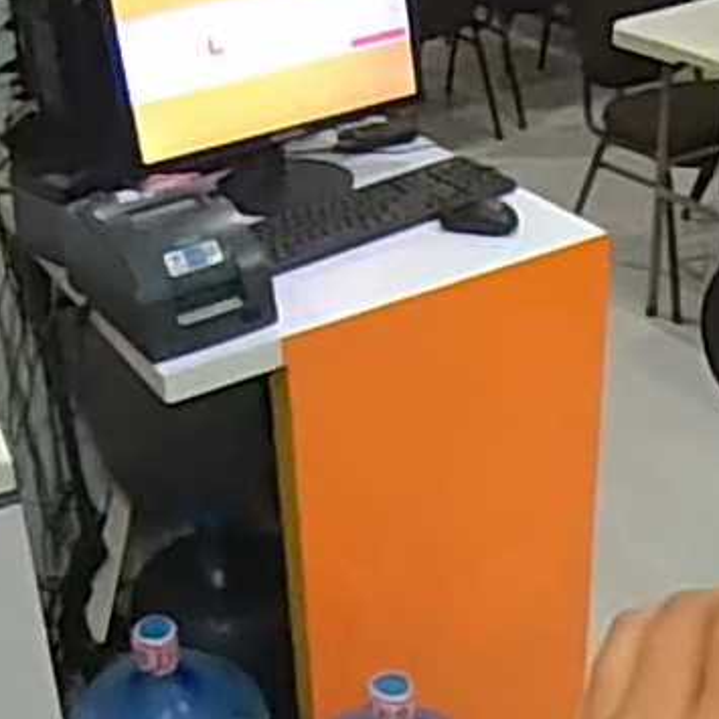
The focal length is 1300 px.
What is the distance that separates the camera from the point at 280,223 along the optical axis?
1656 mm

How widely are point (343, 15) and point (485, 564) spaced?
0.757 m

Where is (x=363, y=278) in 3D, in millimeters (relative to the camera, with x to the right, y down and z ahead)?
(4, -95, 1522)

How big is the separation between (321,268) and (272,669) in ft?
2.423

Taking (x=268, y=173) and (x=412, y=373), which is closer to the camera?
(x=412, y=373)

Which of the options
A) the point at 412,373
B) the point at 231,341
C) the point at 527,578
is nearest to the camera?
the point at 231,341

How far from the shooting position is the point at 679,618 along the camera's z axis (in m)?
0.401

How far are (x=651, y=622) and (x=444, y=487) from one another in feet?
4.125

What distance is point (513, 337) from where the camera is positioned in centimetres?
159.6

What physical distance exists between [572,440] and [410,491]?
220 millimetres

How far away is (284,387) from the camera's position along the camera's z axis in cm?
149.9

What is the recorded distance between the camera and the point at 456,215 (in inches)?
65.64

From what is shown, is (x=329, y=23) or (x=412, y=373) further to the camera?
(x=329, y=23)

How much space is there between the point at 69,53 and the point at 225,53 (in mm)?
207

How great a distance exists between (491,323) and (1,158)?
0.763 m

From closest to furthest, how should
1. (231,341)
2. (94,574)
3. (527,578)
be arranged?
1. (231,341)
2. (527,578)
3. (94,574)

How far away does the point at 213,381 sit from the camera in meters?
1.420

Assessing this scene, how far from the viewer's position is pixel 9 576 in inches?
54.95

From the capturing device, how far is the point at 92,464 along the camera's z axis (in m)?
2.074

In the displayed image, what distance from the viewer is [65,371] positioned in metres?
2.011

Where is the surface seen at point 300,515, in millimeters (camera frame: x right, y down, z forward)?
(-73, 192, 1601)

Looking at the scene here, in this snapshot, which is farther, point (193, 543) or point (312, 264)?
point (193, 543)

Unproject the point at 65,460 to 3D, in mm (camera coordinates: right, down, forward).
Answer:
(-470, 162, 2046)
